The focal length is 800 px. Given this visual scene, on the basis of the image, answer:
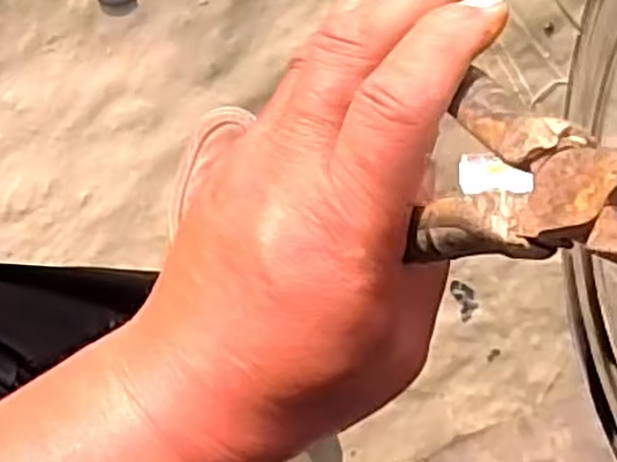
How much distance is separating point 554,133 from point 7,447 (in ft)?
0.57

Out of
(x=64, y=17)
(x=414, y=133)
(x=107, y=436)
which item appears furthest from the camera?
(x=64, y=17)

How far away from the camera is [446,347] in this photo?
2.248 ft

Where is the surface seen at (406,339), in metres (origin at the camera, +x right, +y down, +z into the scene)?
(0.028, 0.031, 0.237)

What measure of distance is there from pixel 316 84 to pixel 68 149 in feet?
1.85

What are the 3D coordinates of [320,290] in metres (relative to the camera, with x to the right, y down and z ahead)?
(0.003, 0.015, 0.210)

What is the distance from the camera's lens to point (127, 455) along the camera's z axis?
0.750ft

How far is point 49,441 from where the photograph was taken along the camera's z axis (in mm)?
234

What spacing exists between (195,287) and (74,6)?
1.818 ft

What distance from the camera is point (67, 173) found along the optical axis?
742mm

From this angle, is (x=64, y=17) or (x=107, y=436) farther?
(x=64, y=17)

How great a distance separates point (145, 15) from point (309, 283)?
1.814 feet

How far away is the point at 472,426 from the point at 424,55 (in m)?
0.54

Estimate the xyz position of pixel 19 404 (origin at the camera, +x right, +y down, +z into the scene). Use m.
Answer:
(-0.088, 0.053, 0.245)

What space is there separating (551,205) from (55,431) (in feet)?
0.50

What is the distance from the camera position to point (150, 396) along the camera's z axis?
0.23m

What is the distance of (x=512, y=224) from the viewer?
0.621 ft

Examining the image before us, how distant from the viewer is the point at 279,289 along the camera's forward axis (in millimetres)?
213

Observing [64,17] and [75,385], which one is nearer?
[75,385]

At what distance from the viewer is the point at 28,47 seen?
73.3 cm

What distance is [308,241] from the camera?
0.21 m

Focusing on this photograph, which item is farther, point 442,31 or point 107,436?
point 107,436

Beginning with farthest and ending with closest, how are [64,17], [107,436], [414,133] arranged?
[64,17]
[107,436]
[414,133]
